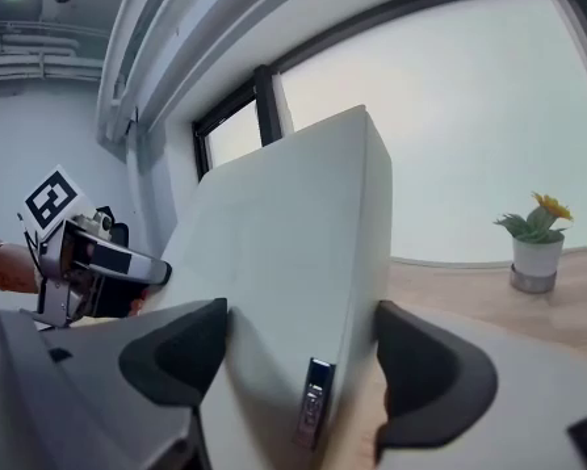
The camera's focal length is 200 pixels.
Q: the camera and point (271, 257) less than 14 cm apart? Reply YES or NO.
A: YES
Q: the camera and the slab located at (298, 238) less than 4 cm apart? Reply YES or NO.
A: NO
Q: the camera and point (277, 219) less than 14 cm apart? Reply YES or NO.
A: YES
